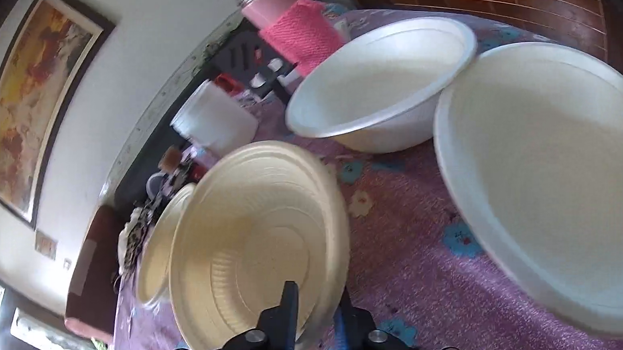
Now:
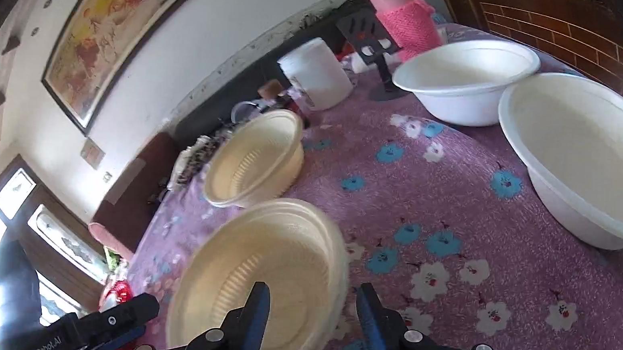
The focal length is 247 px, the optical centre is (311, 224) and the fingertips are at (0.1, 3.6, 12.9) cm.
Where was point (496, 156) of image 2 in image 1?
[442, 198]
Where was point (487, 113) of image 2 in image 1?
[418, 132]
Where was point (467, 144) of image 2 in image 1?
[400, 188]
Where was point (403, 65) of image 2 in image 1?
[300, 88]
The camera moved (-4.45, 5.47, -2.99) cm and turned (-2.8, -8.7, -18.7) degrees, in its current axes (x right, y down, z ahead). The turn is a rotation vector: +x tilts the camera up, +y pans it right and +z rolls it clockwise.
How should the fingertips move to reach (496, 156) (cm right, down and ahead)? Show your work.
Match in image 1: (442, 198)
Lens distortion: too large to triangulate
Depth by eye ≈ 13.3 cm
Right of the camera ≈ 13.0 cm
Down from the camera ≈ -4.8 cm
From the fingertips = (right, down, depth) − fingertips = (13.0, -4.8, 13.3) − (0.1, 3.6, 12.9) = (12.9, -8.4, 0.4) cm
Would closing now pinch that exact spot? no
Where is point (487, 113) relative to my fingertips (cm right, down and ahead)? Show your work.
Match in image 1: (418, 132)
Lens distortion: too large to triangulate
Depth by eye ≈ 14.6 cm
Right of the camera ≈ 14.2 cm
Down from the camera ≈ -8.9 cm
From the fingertips = (right, down, depth) − fingertips = (14.2, -8.9, 14.6) − (0.1, 3.6, 12.9) = (14.1, -12.5, 1.7) cm
Would closing now pinch that exact spot? no
